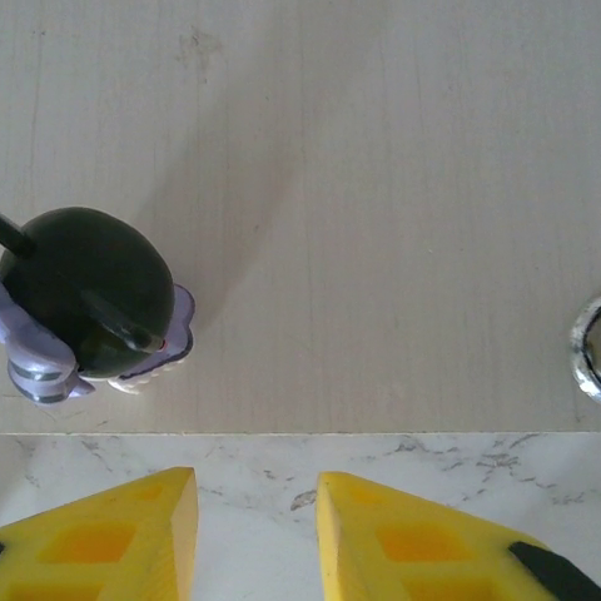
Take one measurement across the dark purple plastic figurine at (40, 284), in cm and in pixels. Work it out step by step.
Actual size ≈ 3.3 cm
Opposite edges: (12, 380), (64, 209)
Size in pixels = sqrt((64 - 12)^2 + (380 - 209)^2) = 179 px
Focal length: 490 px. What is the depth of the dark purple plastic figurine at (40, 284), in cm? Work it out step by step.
Depth = focal length * actual size / size in pixels = 490 * 3.3 / 179 = 9.0 cm
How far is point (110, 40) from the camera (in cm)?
14.6
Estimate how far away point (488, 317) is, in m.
0.124
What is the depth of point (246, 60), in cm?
14.0
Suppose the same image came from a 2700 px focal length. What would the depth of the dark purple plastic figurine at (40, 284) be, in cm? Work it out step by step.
Depth = focal length * actual size / size in pixels = 2700 * 3.3 / 179 = 49.8 cm
